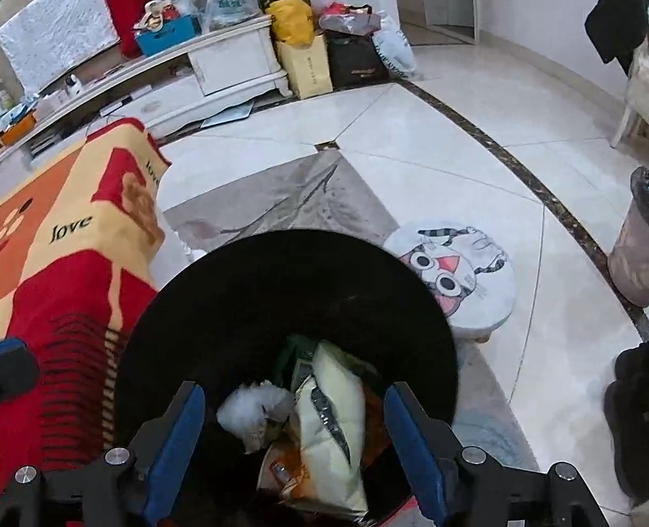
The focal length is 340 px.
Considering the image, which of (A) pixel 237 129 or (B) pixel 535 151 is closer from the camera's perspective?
(B) pixel 535 151

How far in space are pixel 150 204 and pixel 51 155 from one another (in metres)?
1.672

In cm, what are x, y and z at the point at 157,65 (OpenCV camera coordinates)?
(-86.9, -112.9, 147.0)

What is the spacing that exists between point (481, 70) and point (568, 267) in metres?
1.681

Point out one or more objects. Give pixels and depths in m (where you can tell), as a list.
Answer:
- snack bag (330, 434)
- black bin (287, 297): 0.275 m

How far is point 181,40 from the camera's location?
4.169 feet

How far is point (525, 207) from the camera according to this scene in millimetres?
908

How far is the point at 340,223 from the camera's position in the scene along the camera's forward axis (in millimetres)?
940

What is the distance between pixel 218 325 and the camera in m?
0.258

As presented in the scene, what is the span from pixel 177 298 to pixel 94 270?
92mm

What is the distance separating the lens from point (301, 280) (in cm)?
26.2

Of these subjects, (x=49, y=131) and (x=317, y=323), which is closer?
(x=317, y=323)

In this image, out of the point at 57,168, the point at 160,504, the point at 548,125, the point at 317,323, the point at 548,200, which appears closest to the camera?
the point at 160,504

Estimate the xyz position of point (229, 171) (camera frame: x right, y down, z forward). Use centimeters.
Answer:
(-35.4, -36.1, 122.8)

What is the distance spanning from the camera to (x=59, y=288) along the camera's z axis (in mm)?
213

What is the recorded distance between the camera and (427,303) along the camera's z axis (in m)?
0.193

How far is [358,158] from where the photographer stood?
1.156 meters

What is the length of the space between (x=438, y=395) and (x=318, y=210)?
85.0cm
